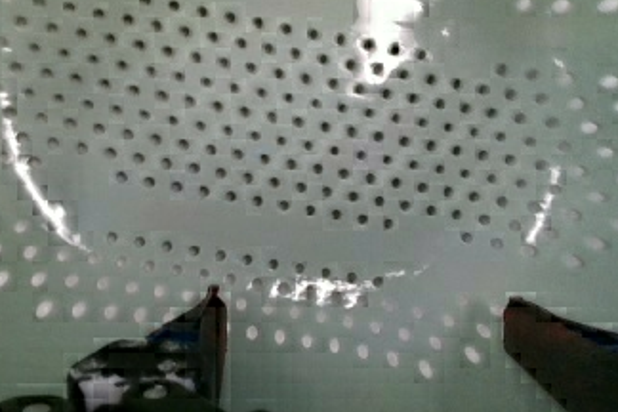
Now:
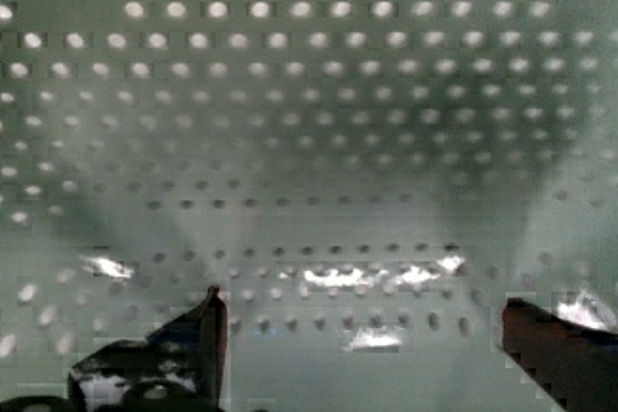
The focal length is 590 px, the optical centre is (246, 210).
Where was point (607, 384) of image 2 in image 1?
on the gripper
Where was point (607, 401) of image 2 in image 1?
on the gripper
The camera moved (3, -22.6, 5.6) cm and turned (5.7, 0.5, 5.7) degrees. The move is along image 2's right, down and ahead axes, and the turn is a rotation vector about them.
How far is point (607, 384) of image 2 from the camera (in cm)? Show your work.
Match in image 1: it moves with the camera, so can't triangulate
Depth by eye: about 12.5 cm
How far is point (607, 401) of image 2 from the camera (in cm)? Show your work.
Match in image 1: it moves with the camera, so can't triangulate
Depth by eye: about 12.5 cm
